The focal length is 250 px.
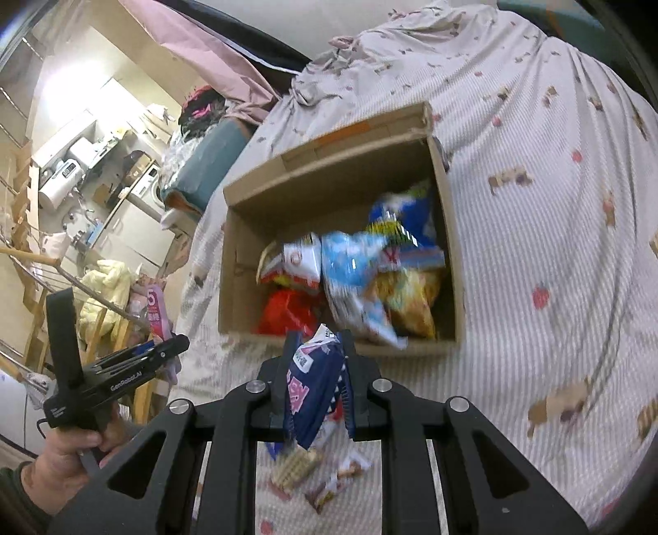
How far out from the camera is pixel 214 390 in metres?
0.37

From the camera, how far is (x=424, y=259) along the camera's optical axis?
0.22m

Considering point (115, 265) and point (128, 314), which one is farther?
point (115, 265)

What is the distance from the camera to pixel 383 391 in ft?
0.24

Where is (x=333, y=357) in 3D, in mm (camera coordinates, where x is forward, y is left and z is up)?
(98, -6, -34)

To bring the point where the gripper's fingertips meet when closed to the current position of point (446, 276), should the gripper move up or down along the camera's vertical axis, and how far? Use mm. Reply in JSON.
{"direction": "up", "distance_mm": 33}

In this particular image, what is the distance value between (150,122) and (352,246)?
10.906 ft

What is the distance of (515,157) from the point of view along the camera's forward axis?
25.6 centimetres

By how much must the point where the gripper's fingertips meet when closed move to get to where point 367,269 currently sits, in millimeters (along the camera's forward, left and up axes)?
(63, -37, 40)

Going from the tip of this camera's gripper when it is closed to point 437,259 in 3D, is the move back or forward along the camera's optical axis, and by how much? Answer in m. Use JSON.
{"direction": "forward", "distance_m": 0.084}

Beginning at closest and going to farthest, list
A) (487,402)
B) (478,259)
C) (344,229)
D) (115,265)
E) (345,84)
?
(487,402), (478,259), (344,229), (345,84), (115,265)

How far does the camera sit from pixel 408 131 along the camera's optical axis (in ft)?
1.08

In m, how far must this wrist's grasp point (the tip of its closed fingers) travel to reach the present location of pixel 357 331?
0.09

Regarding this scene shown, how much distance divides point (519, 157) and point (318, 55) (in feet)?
3.94

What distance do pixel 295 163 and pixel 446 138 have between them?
28.7 centimetres

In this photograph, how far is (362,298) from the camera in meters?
0.20

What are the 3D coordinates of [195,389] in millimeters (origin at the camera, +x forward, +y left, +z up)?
(377, 218, -206)

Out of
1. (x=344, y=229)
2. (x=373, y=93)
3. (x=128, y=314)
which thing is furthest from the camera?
(x=128, y=314)

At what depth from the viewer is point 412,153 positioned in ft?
0.70

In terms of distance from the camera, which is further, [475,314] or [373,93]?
[373,93]

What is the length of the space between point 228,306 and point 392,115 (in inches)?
14.80

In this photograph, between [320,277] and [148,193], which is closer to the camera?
[320,277]

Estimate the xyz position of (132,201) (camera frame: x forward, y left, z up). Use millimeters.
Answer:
(2114, 2006, 772)

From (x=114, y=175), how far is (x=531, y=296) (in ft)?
11.94

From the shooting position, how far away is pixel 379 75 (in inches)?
26.32

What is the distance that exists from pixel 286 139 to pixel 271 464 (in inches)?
32.15

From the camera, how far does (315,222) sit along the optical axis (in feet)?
1.23
